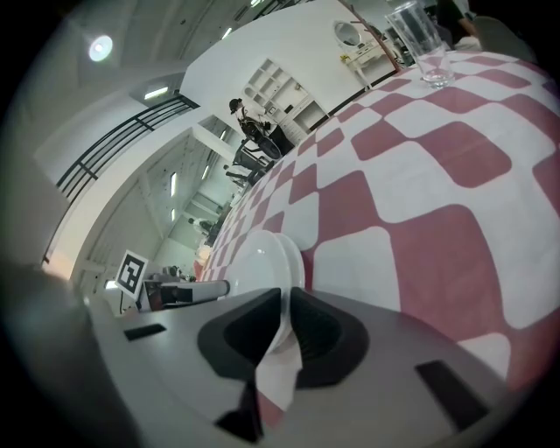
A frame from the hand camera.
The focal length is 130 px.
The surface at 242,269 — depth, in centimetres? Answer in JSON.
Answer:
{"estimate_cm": 20.9}
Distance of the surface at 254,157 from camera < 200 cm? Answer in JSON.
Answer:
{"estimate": false}
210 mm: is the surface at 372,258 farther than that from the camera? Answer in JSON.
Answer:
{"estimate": false}
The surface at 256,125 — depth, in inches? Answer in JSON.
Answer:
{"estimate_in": 72.8}
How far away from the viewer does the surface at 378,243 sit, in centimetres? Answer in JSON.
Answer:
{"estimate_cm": 9.0}
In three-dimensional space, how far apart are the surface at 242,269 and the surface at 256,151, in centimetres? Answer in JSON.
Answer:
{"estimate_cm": 267.5}
